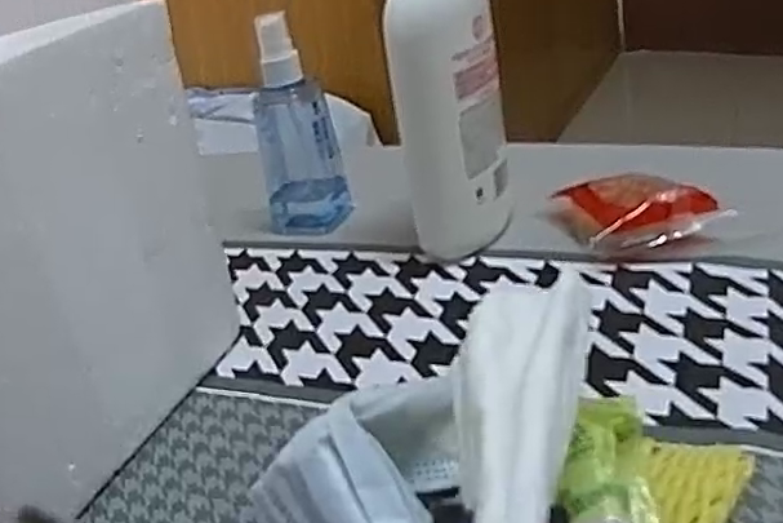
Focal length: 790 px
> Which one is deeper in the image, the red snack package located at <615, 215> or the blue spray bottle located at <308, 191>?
the blue spray bottle
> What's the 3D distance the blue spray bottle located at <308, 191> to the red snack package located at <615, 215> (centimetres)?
18.2cm
